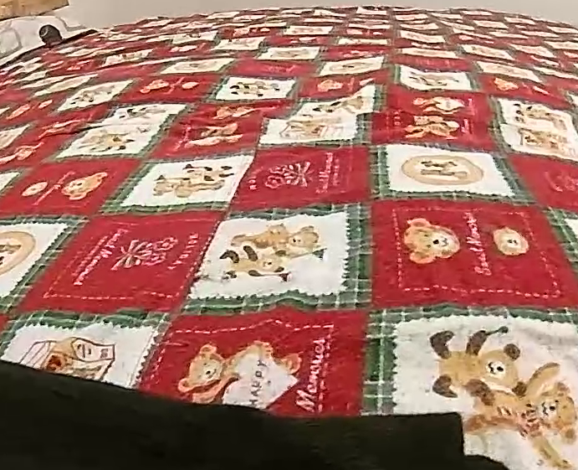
Straight-line distance, the surface at column 156, row 329 to the surface at column 575, row 8: 2471 millimeters.
Along the camera's viewing axis, the surface at column 282, row 214 is 291 millimeters out.
By my estimate, the surface at column 156, row 329 is 212 millimeters from the camera.
Between the surface at column 575, row 8 and the surface at column 67, row 209, the one lying at greater depth is the surface at column 575, row 8.
Looking through the camera, the surface at column 485, row 275 is about 210 millimeters away.
